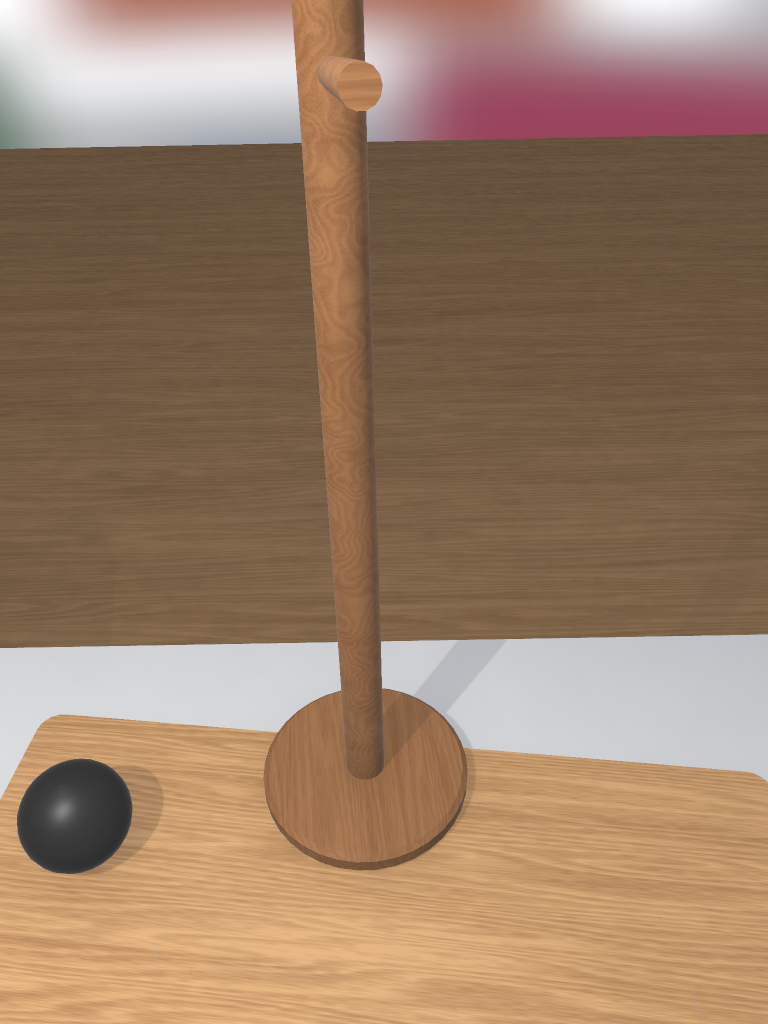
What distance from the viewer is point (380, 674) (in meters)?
0.433

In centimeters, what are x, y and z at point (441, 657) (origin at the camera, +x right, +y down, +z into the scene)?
(3.8, 9.7, 56.8)

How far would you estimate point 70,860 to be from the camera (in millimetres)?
422

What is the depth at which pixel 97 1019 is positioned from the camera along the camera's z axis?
1.294ft

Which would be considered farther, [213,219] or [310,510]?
[213,219]

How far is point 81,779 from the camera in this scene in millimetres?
431

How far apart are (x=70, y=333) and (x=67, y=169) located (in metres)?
1.832

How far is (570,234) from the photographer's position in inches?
131.65

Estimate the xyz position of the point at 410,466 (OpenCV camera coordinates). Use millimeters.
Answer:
(66, -114, 2129)

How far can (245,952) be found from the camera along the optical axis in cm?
41.7

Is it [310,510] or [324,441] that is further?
[310,510]

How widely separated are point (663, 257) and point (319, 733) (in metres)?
3.049

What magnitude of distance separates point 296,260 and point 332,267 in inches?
119.32

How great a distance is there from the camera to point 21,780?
49.6 centimetres

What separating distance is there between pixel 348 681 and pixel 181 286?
2.821 m

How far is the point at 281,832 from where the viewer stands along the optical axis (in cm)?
46.3

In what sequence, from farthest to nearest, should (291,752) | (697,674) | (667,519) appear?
(667,519) > (697,674) > (291,752)

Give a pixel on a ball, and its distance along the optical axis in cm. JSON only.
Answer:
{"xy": [74, 816], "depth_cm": 42.0}
